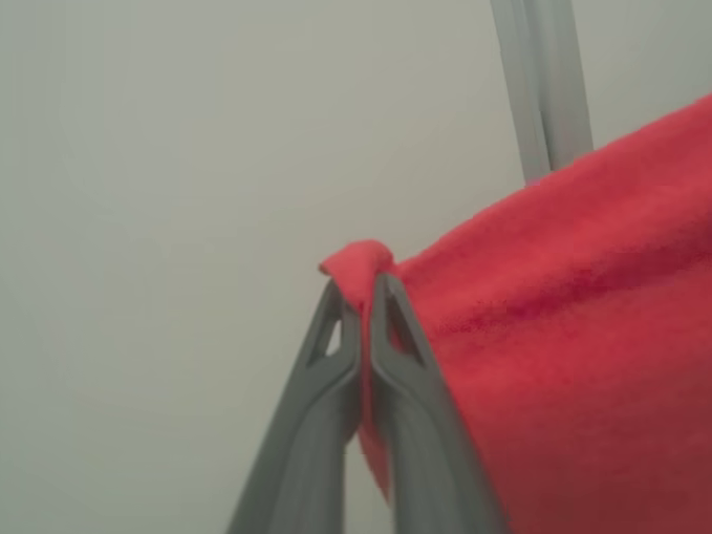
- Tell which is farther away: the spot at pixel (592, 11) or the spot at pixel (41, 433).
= spot at pixel (592, 11)
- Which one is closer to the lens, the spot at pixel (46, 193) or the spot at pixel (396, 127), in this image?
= spot at pixel (46, 193)
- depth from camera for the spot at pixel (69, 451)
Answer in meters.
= 0.348
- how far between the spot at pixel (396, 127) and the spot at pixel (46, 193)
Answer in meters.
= 0.243
